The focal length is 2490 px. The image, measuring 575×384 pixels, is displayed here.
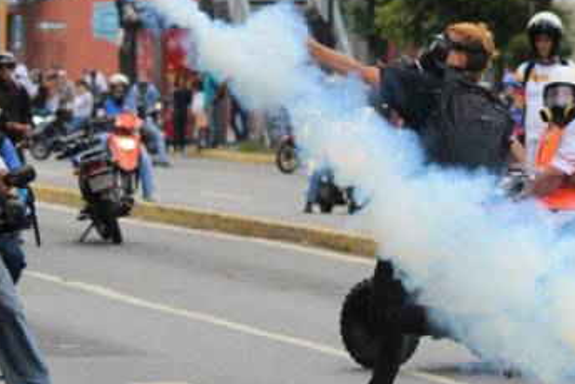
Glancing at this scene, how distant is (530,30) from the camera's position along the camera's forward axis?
53.3 ft

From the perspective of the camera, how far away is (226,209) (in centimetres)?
2928

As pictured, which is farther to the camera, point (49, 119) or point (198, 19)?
point (49, 119)

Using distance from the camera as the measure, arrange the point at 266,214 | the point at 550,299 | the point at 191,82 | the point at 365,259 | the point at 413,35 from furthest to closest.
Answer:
the point at 191,82
the point at 413,35
the point at 266,214
the point at 365,259
the point at 550,299

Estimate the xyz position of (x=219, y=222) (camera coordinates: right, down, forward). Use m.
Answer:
(-0.73, 0.33, 26.78)

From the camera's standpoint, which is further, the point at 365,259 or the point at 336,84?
the point at 365,259

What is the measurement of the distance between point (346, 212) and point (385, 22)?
1495 cm

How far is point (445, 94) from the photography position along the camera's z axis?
10749 mm

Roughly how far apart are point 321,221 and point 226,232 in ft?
3.76

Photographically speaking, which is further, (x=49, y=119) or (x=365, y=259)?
(x=49, y=119)

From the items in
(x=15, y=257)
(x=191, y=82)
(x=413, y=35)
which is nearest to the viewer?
(x=15, y=257)

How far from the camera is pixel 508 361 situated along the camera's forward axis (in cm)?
1194

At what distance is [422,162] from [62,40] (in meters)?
61.5

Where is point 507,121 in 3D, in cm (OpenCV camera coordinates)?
(96, -31, 1088)

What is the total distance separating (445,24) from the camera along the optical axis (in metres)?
42.9

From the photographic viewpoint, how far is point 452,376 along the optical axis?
13873 millimetres

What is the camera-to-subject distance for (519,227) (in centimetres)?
1080

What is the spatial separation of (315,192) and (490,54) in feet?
57.5

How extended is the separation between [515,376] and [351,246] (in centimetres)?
963

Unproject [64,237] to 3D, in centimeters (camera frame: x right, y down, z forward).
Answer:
(-227, 47, 2531)

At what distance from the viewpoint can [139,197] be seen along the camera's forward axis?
1212 inches

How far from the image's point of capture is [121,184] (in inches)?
1018

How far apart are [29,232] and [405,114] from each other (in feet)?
49.0
